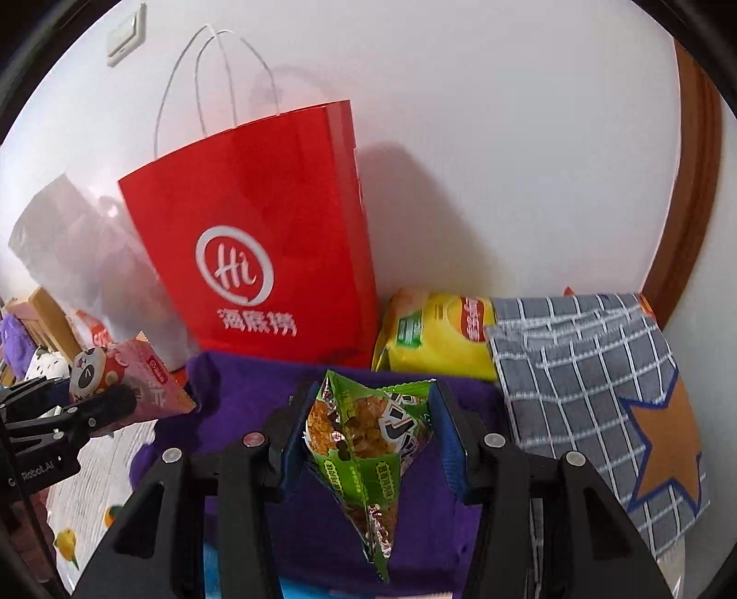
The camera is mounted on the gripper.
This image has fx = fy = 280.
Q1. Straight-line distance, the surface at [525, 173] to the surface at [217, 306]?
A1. 37 cm

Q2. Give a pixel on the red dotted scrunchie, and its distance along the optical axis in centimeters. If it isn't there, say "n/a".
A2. n/a

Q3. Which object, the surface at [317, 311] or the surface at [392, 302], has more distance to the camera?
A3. the surface at [392, 302]

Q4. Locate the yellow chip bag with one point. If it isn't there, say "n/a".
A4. [438, 336]

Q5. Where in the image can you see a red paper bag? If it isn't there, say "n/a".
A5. [258, 230]

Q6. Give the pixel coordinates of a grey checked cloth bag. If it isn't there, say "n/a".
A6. [599, 377]

